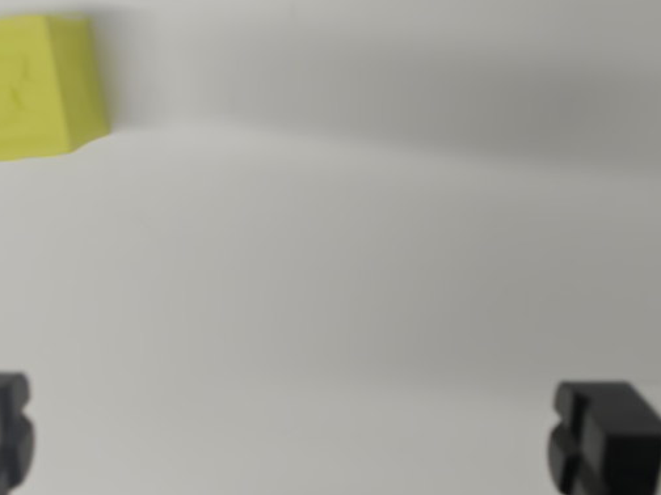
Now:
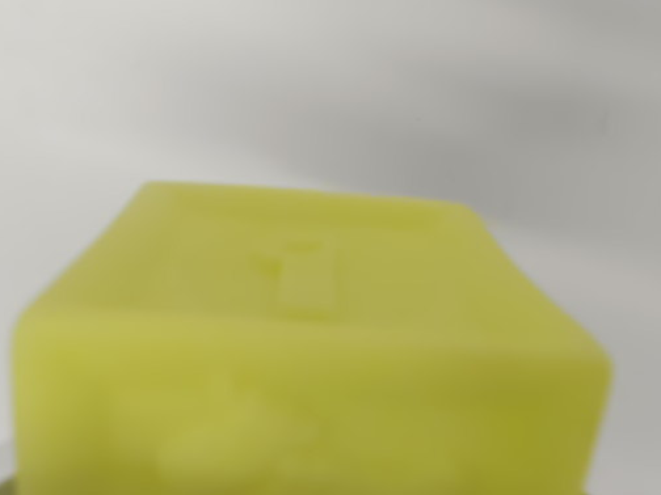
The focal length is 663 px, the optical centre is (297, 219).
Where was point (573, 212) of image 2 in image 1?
[289, 98]
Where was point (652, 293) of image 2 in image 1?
[378, 161]
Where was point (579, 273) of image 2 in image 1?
[308, 152]
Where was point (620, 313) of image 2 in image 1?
[355, 184]
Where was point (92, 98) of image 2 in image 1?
out of view
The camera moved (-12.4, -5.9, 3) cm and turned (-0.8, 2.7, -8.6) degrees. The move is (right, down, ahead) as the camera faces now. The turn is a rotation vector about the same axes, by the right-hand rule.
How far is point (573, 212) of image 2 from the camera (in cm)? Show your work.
Same point in image 1: (289, 98)
Lens distortion: small
Corrected for the turn = (289, 98) rotated by (0.8, -2.7, 8.6) degrees = (277, 86)
Parallax in x = 277 - 573 = -296 px
Pixels from centre = 277 - 297 = -20 px
Depth = (focal length · move right - pixels from centre · move ahead) / parallax = (663 · (-12.4) - (-20) · 3) / (-296) = (-8221.2 - (-60)) / (-296) = -8161.2 / (-296) = 27.6 cm
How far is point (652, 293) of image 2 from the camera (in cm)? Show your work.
Same point in image 1: (378, 161)
Lens distortion: small
Corrected for the turn = (378, 161) rotated by (0.8, -2.7, 8.6) degrees = (355, 162)
Parallax in x = 355 - 652 = -297 px
Pixels from centre = 355 - 297 = 58 px
Depth = (focal length · move right - pixels from centre · move ahead) / parallax = (663 · (-12.4) - 58 · 3) / (-297) = (-8221.2 - 174) / (-297) = -8395.2 / (-297) = 28.3 cm
